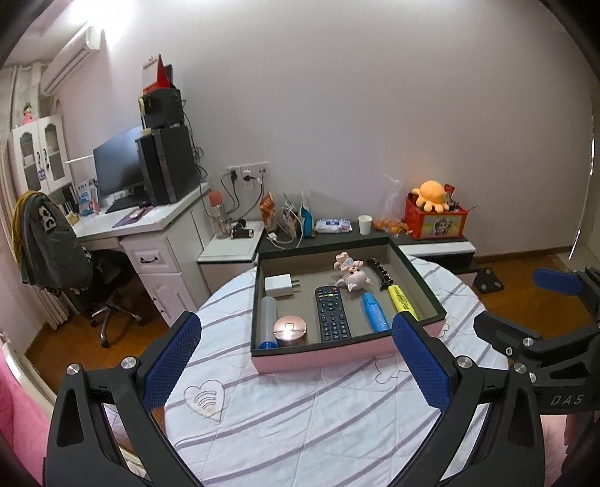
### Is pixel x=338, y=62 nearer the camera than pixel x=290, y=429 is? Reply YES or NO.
NO.

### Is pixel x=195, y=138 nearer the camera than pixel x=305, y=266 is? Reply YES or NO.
NO.

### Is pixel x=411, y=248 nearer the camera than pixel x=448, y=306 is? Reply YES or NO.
NO.

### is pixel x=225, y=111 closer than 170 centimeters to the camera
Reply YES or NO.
YES.

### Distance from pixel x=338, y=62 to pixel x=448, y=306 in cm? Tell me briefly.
The distance is about 117 centimeters.

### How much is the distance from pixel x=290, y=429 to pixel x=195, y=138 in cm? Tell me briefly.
roughly 137 centimeters

